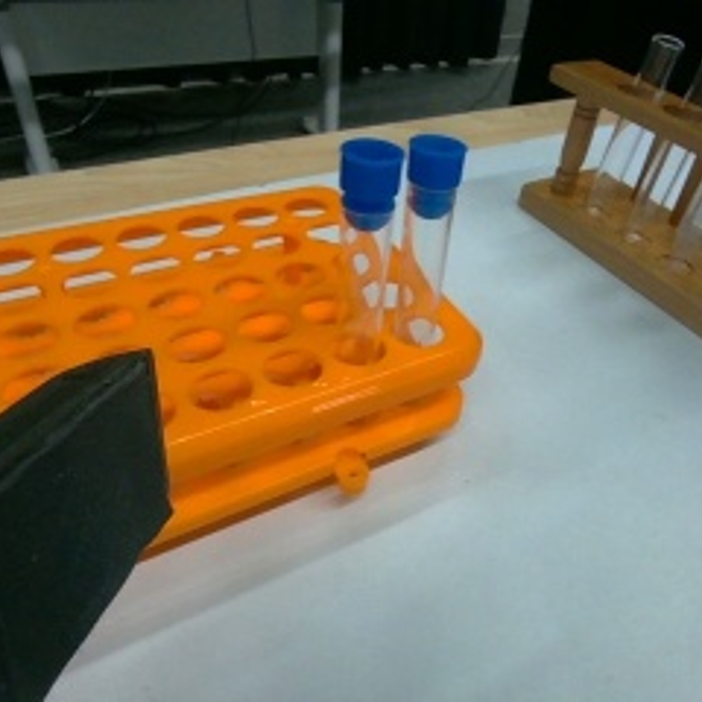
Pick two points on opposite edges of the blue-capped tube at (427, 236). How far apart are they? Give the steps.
Physical size ~ 6.6 cm
Opposite edges: (415, 344), (440, 135)
Size in the image = sqrt((440 - 415)**2 + (344 - 135)**2) = 210 px
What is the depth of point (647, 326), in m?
0.315
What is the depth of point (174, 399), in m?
0.180
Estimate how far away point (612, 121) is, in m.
0.555
